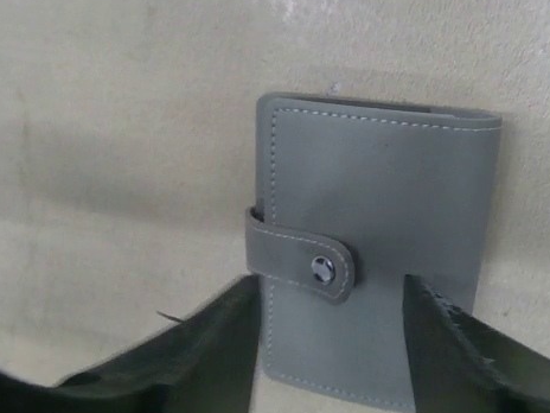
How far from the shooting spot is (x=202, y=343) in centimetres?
9.2

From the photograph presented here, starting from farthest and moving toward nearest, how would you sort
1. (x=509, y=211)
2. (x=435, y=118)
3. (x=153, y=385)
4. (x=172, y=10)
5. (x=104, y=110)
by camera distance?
(x=104, y=110), (x=172, y=10), (x=509, y=211), (x=435, y=118), (x=153, y=385)

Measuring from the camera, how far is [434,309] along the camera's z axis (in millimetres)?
107

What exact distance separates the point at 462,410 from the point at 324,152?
9.7cm

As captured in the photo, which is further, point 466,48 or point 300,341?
point 300,341

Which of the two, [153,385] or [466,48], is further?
[466,48]

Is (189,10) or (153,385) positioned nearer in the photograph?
(153,385)

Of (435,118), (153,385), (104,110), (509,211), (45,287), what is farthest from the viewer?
(45,287)

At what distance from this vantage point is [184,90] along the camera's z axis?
0.19 m

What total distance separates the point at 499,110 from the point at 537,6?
0.03 m

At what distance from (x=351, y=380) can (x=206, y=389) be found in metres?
0.11

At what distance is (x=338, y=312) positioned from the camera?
17.7cm

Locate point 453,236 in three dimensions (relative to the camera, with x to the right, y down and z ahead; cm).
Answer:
(5.5, 0.9, 15.3)

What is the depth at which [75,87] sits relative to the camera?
210mm

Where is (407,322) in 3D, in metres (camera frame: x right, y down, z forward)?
(0.036, 0.032, 0.139)

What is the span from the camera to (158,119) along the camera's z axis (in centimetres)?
20.1

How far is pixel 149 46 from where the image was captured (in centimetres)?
19.2

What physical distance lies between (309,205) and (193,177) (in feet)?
0.19

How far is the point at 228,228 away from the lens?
0.21 metres

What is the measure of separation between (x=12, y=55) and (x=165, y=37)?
0.07 metres

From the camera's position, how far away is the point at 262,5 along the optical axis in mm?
171

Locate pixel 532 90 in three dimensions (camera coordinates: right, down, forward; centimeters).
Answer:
(7.9, -3.5, 14.8)

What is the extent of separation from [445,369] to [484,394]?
0.02 metres
